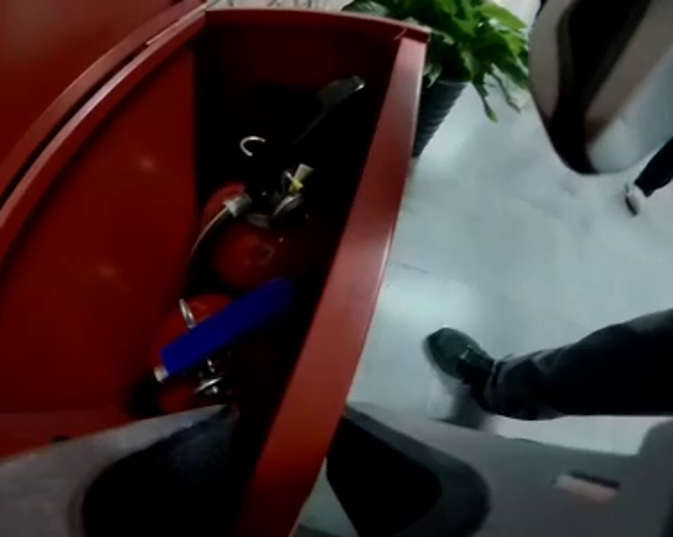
### How far apart are the point at (x=136, y=178) and the point at (x=491, y=111) in real space, point to point? Answer in a sentence.
Taking depth into account, the point at (x=136, y=178) and the point at (x=491, y=111) are 79.5cm apart.

### how far the point at (x=135, y=174) from the point at (x=77, y=272)
Answer in a sentence.
Measured in 3D, the distance from the point at (x=135, y=174) to the point at (x=77, y=272) is 8.5cm.

### Between the point at (x=421, y=204) and the point at (x=442, y=375), how far is it? Answer in a sentence.
The vector from the point at (x=442, y=375) to the point at (x=421, y=204) has a length of 51.9cm.

### Is the point at (x=491, y=111) nearer to the camera than the point at (x=54, y=328), or the other way round? Answer in a sentence.
Of the point at (x=54, y=328) and the point at (x=491, y=111), the one in front from the camera's view is the point at (x=54, y=328).

